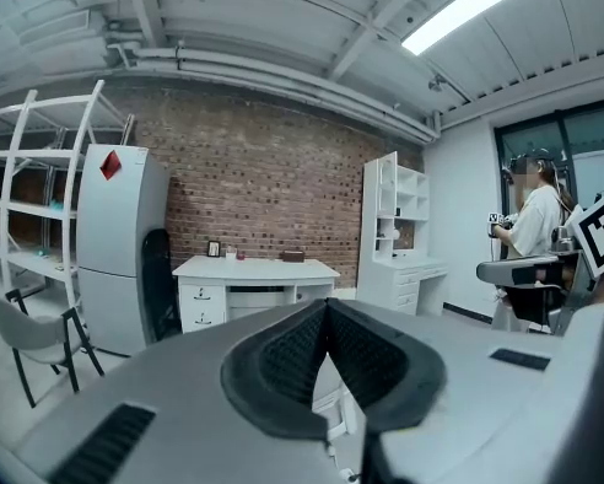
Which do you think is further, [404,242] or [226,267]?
[404,242]

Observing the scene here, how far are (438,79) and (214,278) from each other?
2482 mm

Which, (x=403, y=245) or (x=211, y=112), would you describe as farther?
(x=403, y=245)

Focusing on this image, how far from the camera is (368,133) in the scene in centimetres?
202.6

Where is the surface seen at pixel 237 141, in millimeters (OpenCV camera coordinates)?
(-650, -950, 1606)

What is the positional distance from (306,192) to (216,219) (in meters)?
0.926

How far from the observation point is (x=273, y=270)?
4.778 feet

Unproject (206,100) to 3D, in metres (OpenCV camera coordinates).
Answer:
(-1.002, -1.369, 1.440)

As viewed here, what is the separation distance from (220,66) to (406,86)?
2.067 m

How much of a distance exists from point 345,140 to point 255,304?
6.667 feet

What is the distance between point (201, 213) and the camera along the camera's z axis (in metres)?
1.619

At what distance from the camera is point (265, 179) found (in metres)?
1.745

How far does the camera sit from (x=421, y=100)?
1.665 m

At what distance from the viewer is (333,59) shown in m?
1.342

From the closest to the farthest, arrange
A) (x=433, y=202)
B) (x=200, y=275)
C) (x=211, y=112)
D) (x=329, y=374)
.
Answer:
(x=200, y=275), (x=329, y=374), (x=211, y=112), (x=433, y=202)

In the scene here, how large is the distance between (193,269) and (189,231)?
52.9cm

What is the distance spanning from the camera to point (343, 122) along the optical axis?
6.240 feet

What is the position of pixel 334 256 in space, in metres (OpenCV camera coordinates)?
(0.364, 0.164, 2.082)

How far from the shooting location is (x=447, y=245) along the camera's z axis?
2023 millimetres

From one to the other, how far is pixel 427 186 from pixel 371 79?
156.3 centimetres

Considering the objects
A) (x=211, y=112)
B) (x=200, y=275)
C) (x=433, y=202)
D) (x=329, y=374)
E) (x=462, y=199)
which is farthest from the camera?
(x=433, y=202)

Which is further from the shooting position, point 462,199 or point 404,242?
point 404,242

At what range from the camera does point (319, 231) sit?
78.42 inches
